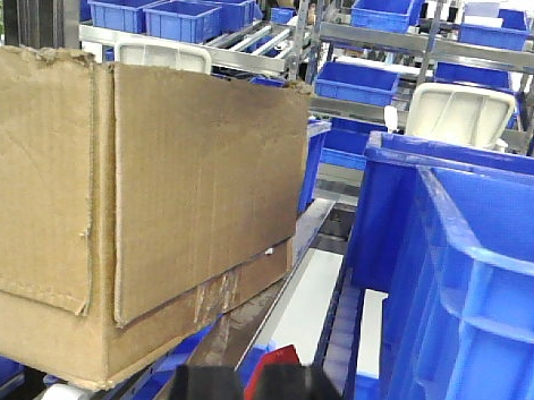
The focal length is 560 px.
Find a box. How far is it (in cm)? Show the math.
Pixel: (54, 193)
Endpoints: (80, 385), (97, 63)
Size in pixels = sqrt((97 - 80)**2 + (385 - 63)**2) = 322 px
True size ~ 19.9 cm
Distance from the camera = focal length * true size / size in pixels = 560 * 19.9 / 322 = 34.6 cm
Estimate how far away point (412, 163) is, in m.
0.650
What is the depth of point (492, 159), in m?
0.756
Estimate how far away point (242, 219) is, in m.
0.485
